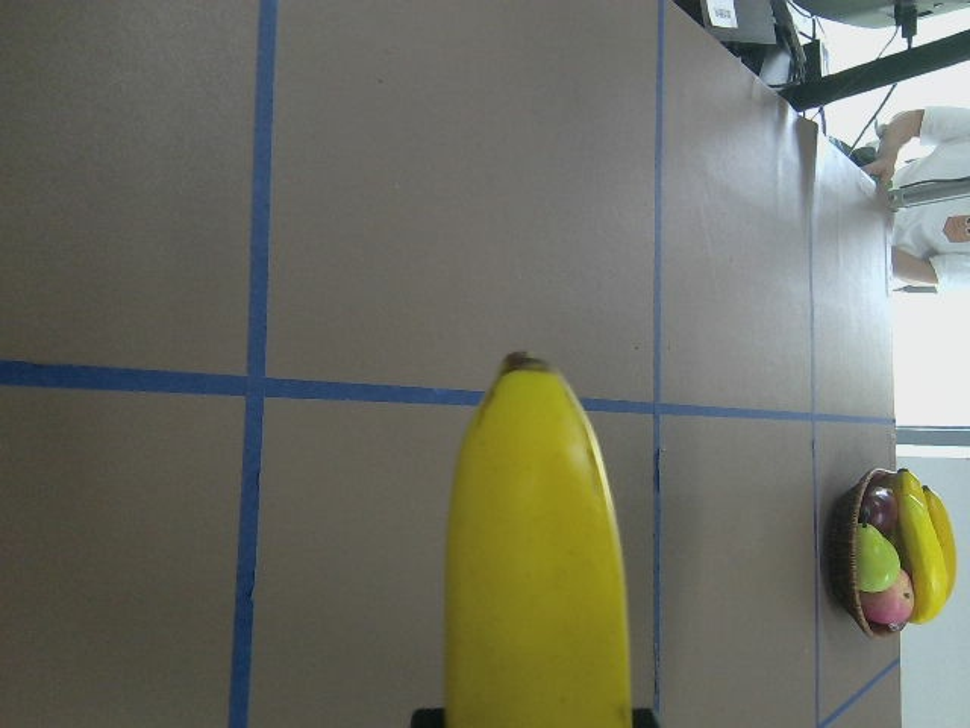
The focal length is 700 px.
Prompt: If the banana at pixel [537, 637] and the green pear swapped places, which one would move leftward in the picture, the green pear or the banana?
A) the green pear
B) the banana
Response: A

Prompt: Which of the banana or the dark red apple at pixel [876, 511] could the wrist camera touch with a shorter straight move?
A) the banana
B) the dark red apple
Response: A

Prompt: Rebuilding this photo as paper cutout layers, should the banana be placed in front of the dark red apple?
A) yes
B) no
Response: A

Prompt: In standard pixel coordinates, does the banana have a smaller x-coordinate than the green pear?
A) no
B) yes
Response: B

